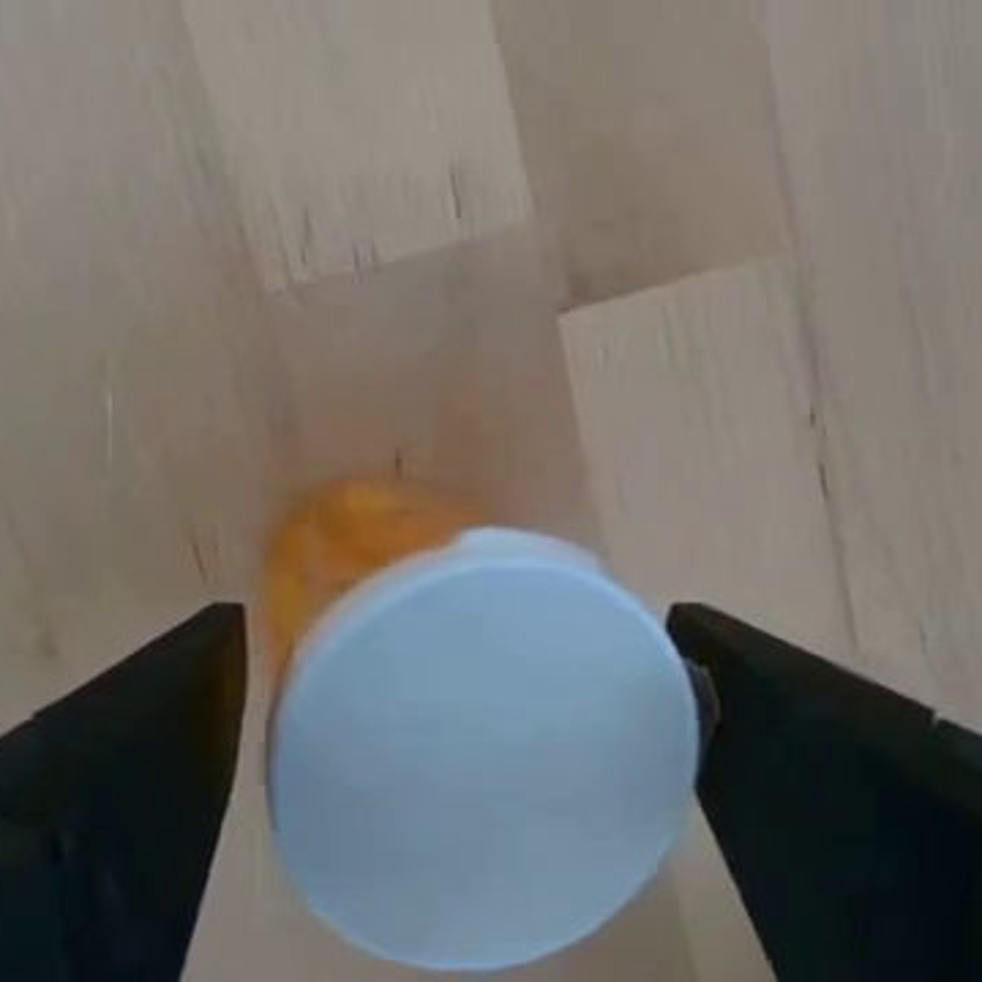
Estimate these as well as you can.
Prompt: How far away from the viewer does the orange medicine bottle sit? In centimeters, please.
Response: Maybe 8.2 cm.

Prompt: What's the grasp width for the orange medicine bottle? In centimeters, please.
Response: I'd estimate 4.2 cm.

